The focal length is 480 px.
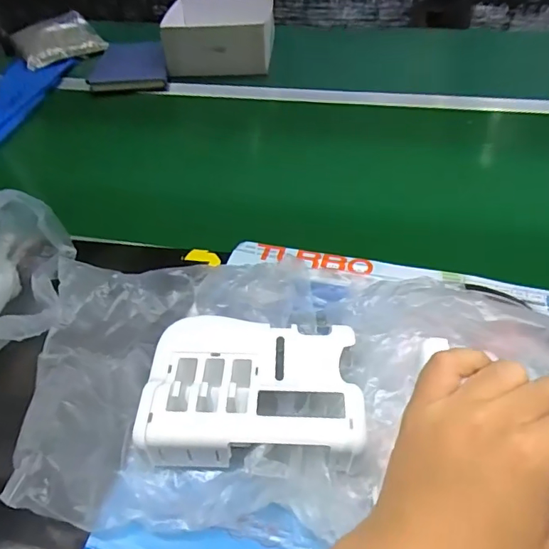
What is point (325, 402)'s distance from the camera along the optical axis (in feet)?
1.36

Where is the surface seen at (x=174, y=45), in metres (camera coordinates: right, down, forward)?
(-0.194, -0.443, 0.937)

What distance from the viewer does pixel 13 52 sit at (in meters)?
1.11

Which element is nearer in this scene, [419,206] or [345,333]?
[345,333]

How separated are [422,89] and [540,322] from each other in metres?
1.17

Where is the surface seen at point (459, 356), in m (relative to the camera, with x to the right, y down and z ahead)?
(0.095, 0.042, 0.249)

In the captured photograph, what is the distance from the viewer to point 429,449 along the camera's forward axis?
0.23m

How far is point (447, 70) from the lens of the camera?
1380 millimetres

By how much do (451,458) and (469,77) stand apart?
1431mm

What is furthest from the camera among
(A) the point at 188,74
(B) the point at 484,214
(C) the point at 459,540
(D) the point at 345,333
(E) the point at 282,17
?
(E) the point at 282,17

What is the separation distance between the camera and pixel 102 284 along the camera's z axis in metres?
0.48

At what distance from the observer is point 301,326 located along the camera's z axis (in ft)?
1.62

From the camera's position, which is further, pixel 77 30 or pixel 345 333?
pixel 77 30

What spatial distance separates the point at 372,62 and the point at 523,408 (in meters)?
1.30

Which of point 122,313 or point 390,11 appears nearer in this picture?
point 122,313

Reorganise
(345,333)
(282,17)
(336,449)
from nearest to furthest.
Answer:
1. (336,449)
2. (345,333)
3. (282,17)

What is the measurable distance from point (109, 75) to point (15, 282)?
22.31 inches

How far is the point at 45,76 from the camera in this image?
0.99 meters

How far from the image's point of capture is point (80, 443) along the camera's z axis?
0.39m

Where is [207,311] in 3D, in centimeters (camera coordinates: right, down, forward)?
(-7.1, 3.9, 50.7)

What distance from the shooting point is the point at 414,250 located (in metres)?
2.00

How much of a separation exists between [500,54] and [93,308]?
4.533ft

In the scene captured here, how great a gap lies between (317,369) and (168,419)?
0.427ft
